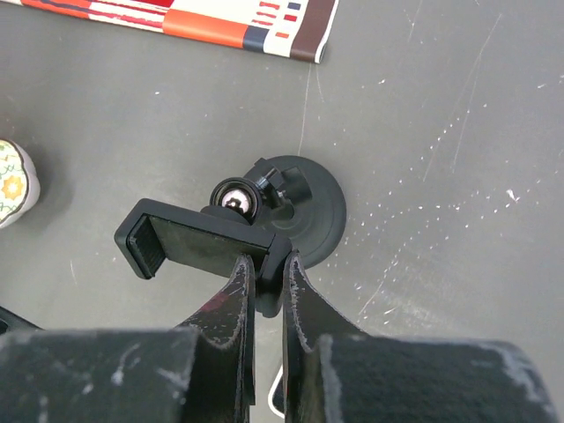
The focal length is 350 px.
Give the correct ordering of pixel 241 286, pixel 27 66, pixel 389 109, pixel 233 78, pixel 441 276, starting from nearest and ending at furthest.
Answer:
pixel 241 286 < pixel 441 276 < pixel 389 109 < pixel 233 78 < pixel 27 66

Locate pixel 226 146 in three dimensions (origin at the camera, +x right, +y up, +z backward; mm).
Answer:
(-58, 70, -358)

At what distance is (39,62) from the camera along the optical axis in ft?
1.310

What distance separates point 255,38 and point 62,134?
0.794 feet

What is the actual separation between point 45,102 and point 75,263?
0.191 meters

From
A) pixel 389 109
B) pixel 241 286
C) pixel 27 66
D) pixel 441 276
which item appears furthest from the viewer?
pixel 27 66

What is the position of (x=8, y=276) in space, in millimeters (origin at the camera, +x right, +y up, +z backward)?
(-306, -69, -382)

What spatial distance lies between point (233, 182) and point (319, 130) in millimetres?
198

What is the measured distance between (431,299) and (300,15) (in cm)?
31.1

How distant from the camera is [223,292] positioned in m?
0.099

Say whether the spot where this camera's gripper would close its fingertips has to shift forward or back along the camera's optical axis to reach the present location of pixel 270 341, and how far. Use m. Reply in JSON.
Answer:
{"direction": "back", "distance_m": 0.040}

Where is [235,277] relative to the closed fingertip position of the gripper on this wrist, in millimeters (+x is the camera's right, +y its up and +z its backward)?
(-11, 0, 38)

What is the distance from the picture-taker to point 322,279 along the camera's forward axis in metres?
0.332

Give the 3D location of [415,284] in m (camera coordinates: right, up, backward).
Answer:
(0.124, -0.065, -0.319)

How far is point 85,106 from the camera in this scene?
0.386 metres

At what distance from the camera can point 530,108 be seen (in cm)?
31.8

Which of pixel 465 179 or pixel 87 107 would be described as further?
pixel 87 107

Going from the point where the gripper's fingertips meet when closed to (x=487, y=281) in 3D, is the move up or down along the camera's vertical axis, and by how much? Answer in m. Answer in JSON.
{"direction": "down", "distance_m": 0.041}

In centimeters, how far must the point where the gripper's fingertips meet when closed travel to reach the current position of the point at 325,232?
17.8

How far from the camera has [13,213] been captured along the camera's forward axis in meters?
0.355

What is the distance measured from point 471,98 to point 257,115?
20.8cm

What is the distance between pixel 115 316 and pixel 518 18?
49.8cm

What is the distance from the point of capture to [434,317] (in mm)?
314

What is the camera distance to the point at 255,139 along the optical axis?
354mm

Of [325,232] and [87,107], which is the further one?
[87,107]

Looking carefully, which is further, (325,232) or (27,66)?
(27,66)

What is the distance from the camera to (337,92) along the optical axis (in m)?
0.346
